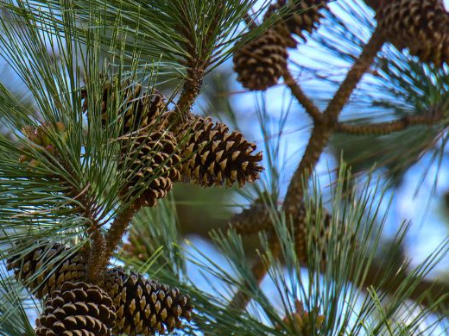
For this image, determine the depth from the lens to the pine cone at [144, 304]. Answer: approx. 118.7 centimeters
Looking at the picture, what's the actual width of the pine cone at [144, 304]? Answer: approx. 5.2 centimeters
